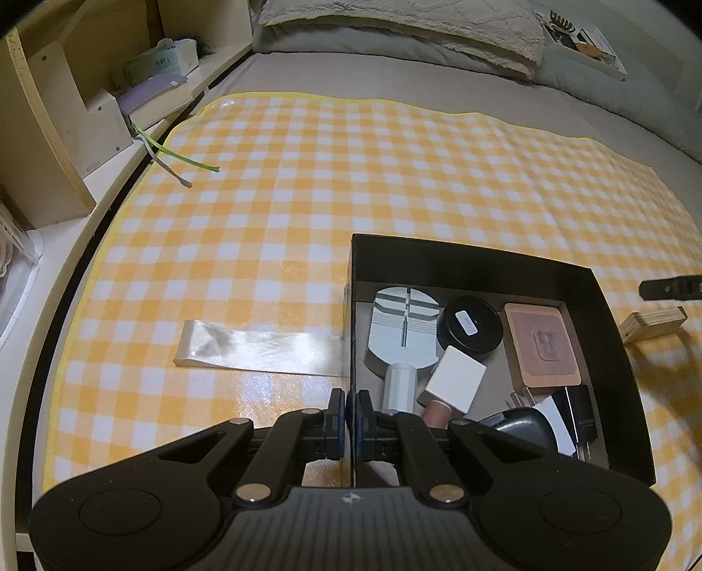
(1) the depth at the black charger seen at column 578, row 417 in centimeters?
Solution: 19.0 cm
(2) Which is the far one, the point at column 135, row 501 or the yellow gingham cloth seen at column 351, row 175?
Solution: the yellow gingham cloth seen at column 351, row 175
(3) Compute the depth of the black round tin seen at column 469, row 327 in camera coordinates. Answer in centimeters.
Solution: 22.7 cm
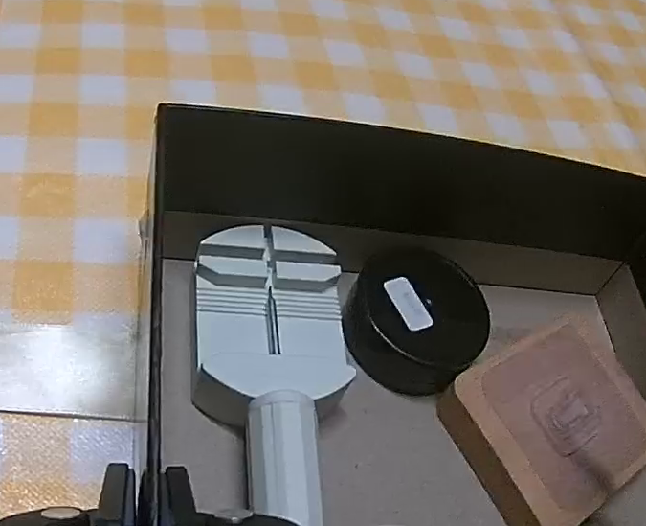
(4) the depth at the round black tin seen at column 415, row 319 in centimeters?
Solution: 23.8 cm
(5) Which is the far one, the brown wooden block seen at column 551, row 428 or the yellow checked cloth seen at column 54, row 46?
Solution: the yellow checked cloth
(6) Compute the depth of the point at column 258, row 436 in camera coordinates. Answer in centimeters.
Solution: 19.2 cm
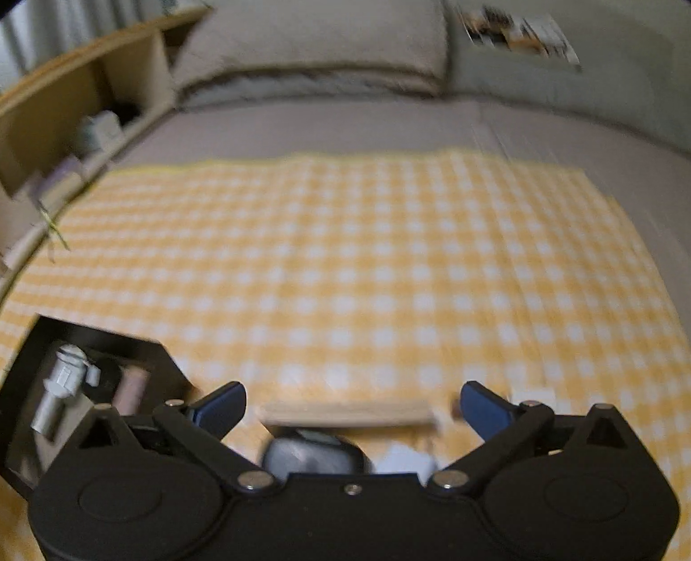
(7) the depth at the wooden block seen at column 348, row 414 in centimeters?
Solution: 22.5 cm
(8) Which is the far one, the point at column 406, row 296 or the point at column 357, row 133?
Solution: the point at column 357, row 133
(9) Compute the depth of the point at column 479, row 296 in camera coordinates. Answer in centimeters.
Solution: 31.9 cm
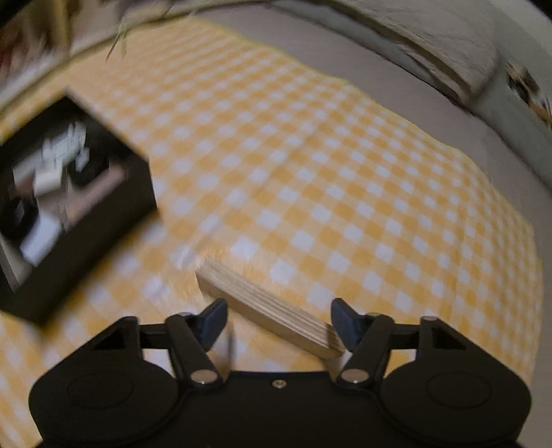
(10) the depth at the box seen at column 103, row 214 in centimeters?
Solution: 16.8 cm
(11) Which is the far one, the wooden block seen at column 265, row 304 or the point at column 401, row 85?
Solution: the point at column 401, row 85
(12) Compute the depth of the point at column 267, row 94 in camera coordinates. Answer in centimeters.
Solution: 35.8 cm
